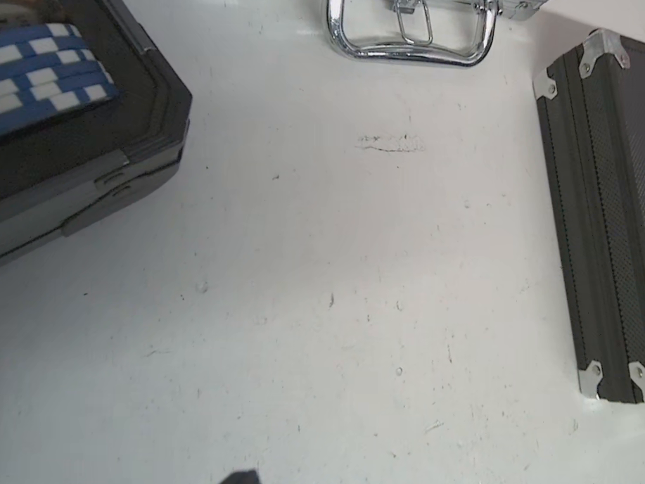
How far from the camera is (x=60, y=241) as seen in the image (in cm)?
19.8

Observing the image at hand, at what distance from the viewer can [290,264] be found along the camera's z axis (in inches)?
8.89

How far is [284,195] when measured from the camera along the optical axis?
22.9cm

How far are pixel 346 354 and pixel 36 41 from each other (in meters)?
0.158

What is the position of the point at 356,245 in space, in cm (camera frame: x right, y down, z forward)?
(1.9, 0.1, 23.9)

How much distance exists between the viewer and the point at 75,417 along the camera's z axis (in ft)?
0.637

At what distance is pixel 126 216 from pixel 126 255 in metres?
0.014

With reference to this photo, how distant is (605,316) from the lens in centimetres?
25.8

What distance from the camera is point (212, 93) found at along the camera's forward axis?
0.726 feet

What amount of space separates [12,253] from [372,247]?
13.7 cm

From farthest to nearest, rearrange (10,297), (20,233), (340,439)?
(340,439) > (10,297) > (20,233)

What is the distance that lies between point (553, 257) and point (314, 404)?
0.564ft

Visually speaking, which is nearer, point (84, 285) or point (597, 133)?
point (84, 285)

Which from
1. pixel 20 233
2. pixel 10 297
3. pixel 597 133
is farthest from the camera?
pixel 597 133

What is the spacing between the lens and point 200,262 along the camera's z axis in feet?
0.701

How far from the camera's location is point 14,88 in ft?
0.446

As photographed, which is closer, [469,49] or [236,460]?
[236,460]

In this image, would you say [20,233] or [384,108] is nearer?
[20,233]

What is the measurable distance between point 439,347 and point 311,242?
8.6 centimetres

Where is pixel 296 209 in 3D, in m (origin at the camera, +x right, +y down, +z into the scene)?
(-0.010, -0.015, 0.230)

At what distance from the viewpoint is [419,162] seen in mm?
257

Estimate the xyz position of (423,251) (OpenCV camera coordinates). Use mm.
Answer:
(56, 5, 252)

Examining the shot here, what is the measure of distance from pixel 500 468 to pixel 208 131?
21.9 centimetres
